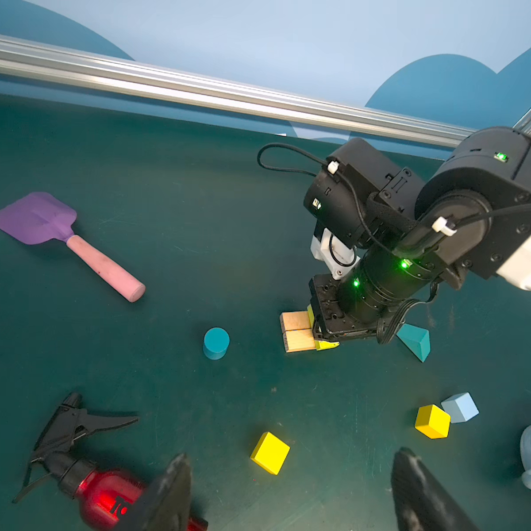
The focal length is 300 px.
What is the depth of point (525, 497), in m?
0.430
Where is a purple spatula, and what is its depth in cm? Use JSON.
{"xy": [57, 230], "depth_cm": 36.3}
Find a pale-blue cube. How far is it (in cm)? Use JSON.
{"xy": [459, 407], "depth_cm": 42.5}
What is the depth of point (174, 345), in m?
0.372
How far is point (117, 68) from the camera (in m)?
0.461
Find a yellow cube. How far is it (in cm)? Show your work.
Position in the image: (270, 452)
Endpoints: (257, 444), (284, 462)
Span in pixels = √((284 - 257)² + (462 - 444)²) = 32 px
Physical span ≈ 3.5 cm
Distance = focal length × physical span / span in pixels = 300 × 3.5 / 32 = 32.8 cm
